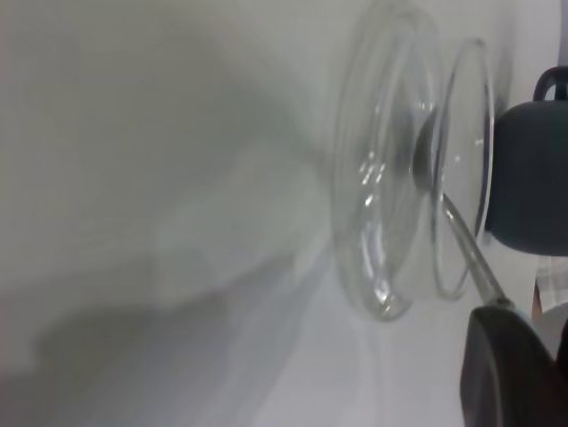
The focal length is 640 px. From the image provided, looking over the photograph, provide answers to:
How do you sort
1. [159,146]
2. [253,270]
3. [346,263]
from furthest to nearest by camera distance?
[346,263] → [253,270] → [159,146]

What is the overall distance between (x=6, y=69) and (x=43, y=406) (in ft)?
0.156

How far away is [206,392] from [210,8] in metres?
0.076

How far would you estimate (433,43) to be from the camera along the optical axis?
0.259 meters

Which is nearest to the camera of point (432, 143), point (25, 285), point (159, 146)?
point (25, 285)

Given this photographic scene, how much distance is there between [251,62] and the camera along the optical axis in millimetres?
135

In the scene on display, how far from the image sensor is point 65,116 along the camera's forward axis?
0.092 m

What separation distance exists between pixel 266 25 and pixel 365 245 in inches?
3.72

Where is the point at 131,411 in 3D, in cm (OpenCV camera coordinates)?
(-2.6, 3.4, 11.3)

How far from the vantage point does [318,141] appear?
0.169 metres

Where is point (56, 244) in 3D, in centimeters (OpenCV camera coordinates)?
(-3.2, 0.4, 9.3)

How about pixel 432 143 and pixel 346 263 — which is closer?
pixel 346 263

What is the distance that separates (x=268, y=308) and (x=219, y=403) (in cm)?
2.6

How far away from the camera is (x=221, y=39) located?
124mm

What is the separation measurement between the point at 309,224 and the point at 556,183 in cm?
24.3

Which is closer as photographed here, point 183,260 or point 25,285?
point 25,285

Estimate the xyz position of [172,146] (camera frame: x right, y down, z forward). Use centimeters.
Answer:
(-2.0, -1.2, 11.4)

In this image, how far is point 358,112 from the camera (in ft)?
0.634

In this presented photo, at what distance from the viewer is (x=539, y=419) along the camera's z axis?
0.090 meters

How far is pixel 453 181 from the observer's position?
311mm

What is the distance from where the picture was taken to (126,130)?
10.3 centimetres

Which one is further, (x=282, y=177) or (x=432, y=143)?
(x=432, y=143)

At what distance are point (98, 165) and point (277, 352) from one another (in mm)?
81
